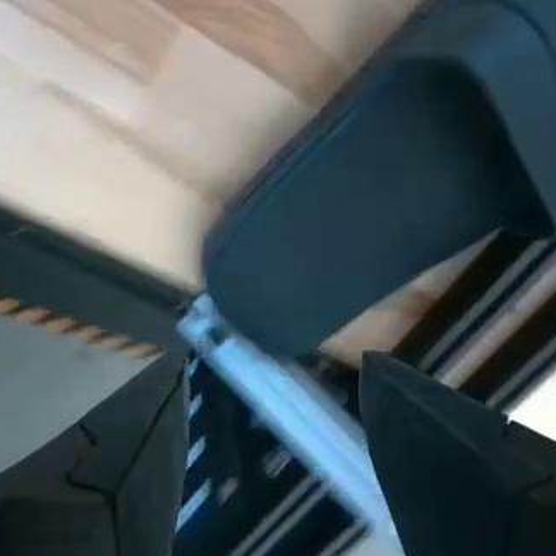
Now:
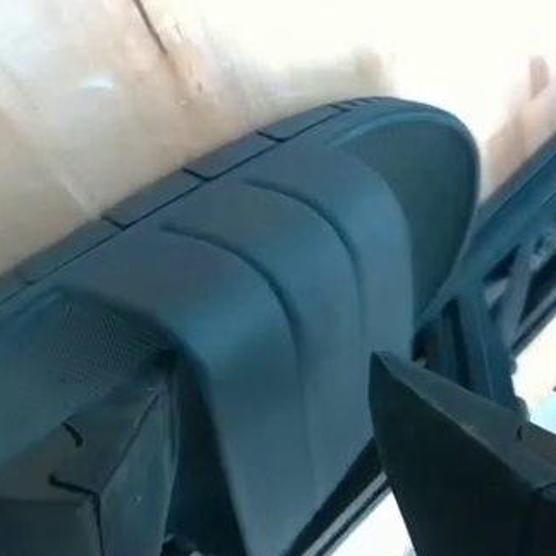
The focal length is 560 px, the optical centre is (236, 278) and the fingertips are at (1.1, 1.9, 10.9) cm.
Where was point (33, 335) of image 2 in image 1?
[384, 102]
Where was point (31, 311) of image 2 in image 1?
[377, 87]
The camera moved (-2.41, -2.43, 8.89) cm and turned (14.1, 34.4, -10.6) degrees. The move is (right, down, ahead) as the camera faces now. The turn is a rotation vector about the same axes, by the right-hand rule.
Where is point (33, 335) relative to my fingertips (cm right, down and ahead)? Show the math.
In image 1: (384, 102)
Lens distortion: small
Corrected for the turn = (384, 102) rotated by (-14.1, -34.4, 10.6) degrees = (55, 244)
Disparity in y = 244 − 335 = -91 px
Pixels from centre = 244 − 278 = -34 px
Depth = (focal length × move down − pixels from centre × move ahead) ÷ disparity = (560 × (-2.43) − (-34) × 8.89) ÷ (-91) = (-1360.8 − (-302.26)) ÷ (-91) = -1058.54 ÷ (-91) = 11.6 cm
Right of the camera = (x − centre x) × depth ÷ focal length = (33 − 236) × 11.6 ÷ 560 = -4.2 cm
Down from the camera = (y − centre y) × depth ÷ focal length = (335 − 278) × 11.6 ÷ 560 = 1.2 cm
Offset = (right, down, depth) − fingertips = (-4.2, 1.2, 11.6) − (1.1, 1.9, 10.9) = (-5.3, -0.7, 0.7) cm
Between the fingers? no
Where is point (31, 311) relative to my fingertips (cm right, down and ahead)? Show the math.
In image 1: (377, 87)
Lens distortion: small
Corrected for the turn = (377, 87) rotated by (-14.1, -34.4, 10.6) degrees = (51, 229)
Disparity in y = 229 − 311 = -82 px
Pixels from centre = 229 − 278 = -49 px
Depth = (focal length × move down − pixels from centre × move ahead) ÷ disparity = (560 × (-2.43) − (-49) × 8.89) ÷ (-82) = (-1360.8 − (-435.61)) ÷ (-82) = -925.19 ÷ (-82) = 11.3 cm
Right of the camera = (x − centre x) × depth ÷ focal length = (31 − 236) × 11.3 ÷ 560 = -4.1 cm
Down from the camera = (y − centre y) × depth ÷ focal length = (311 − 278) × 11.3 ÷ 560 = 0.7 cm
Offset = (right, down, depth) − fingertips = (-4.1, 0.7, 11.3) − (1.1, 1.9, 10.9) = (-5.2, -1.2, 0.4) cm
Between the fingers? no
